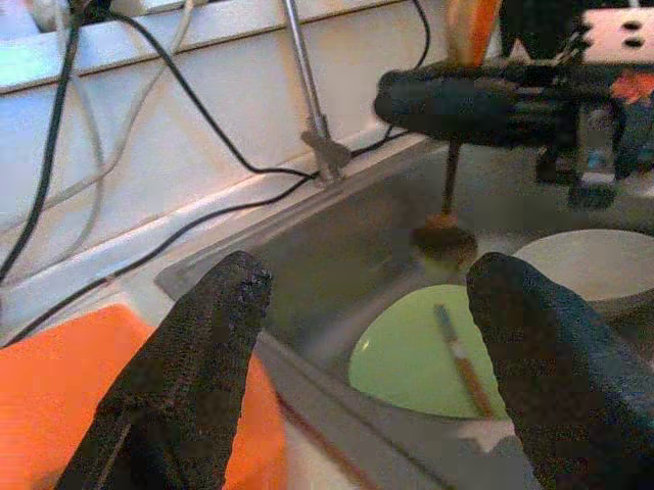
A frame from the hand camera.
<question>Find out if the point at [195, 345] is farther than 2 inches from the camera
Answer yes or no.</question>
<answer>Yes.</answer>
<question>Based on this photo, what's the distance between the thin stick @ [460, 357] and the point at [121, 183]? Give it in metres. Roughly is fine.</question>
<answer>~0.42 metres.</answer>
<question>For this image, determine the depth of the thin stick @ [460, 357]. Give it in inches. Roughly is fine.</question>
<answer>~17 inches.</answer>
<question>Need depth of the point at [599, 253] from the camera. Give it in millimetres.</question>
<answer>~494 millimetres.</answer>
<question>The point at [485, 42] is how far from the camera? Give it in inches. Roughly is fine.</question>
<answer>~7 inches.</answer>
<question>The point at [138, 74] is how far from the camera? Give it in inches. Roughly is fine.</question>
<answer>~17 inches.</answer>
